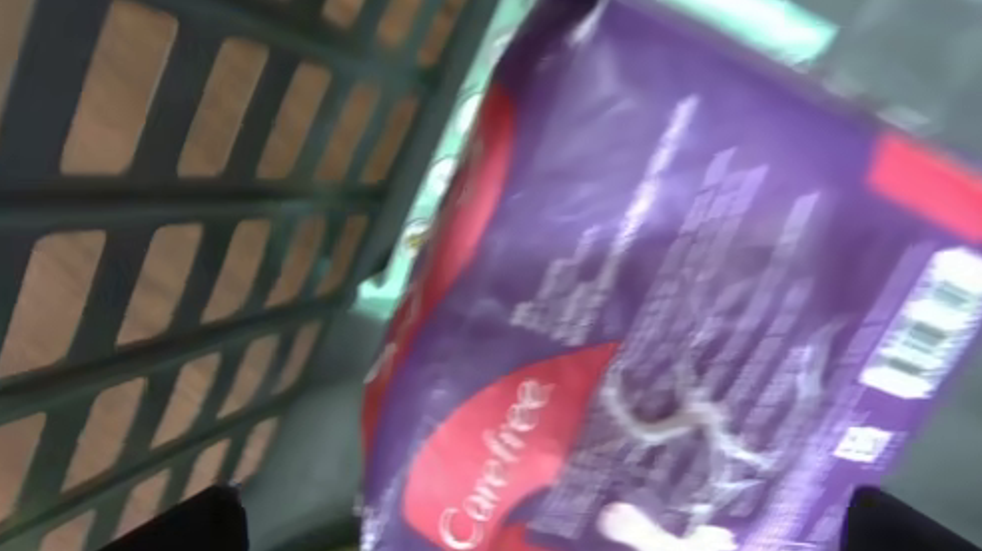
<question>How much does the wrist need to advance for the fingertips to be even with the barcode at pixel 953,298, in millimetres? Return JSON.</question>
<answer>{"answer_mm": 49}</answer>
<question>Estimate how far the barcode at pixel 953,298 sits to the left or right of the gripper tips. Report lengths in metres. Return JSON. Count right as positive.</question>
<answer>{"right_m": 0.088}</answer>
